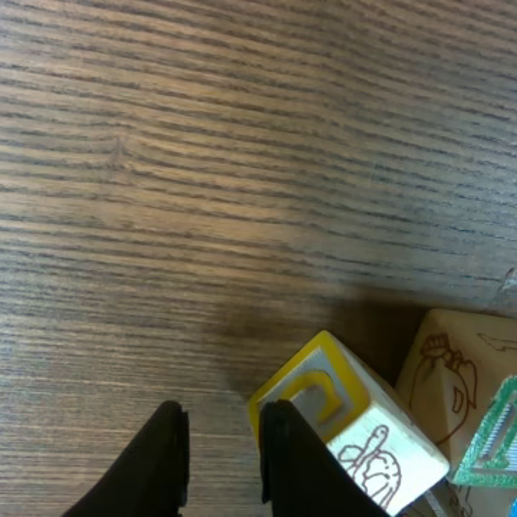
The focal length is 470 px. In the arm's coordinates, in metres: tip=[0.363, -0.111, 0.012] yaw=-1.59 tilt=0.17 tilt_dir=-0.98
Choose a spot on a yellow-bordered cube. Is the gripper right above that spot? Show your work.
Yellow-bordered cube: pixel (323, 410)
Where the gripper would land: (214, 359)
Offset right in the picture ≈ 0.022 m
Offset up in the picture ≈ -0.002 m
Picture right, in the arm's axes = (cos(yaw), sin(yaw)) = (cos(-1.59), sin(-1.59)) = (-0.019, -1.000)
Picture up, in the arm's axes = (-sin(yaw), cos(yaw)) = (1.000, -0.019)
Move = offset right × picture right + offset up × picture up = 0.022 × (-0.019, -1.000) + (-0.002) × (1.000, -0.019) = (-0.002, -0.022) m
Goal = tip + move = (0.363, -0.111) + (-0.002, -0.022) = (0.361, -0.133) m
Length of the move = √((-0.002)² + (-0.022)²) = 0.022 m
Lined up (within 0.02 m)? 0.022 ≥ 0.02, so no
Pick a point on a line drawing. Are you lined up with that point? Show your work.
Line drawing: pixel (460, 365)
Where the gripper would land: (214, 359)
Offset right in the picture ≈ 0.055 m
Offset up in the picture ≈ 0.005 m
Picture right, in the arm's axes = (cos(yaw), sin(yaw)) = (cos(-1.59), sin(-1.59)) = (-0.019, -1.000)
Picture up, in the arm's axes = (-sin(yaw), cos(yaw)) = (1.000, -0.019)
Move = offset right × picture right + offset up × picture up = 0.055 × (-0.019, -1.000) + 0.005 × (1.000, -0.019) = (0.004, -0.055) m
Goal = tip + move = (0.363, -0.111) + (0.004, -0.055) = (0.367, -0.166) m
Length of the move = √(0.004² + (-0.055)²) = 0.055 m
Lined up (within 0.02 m)? 0.055 ≥ 0.02, so no
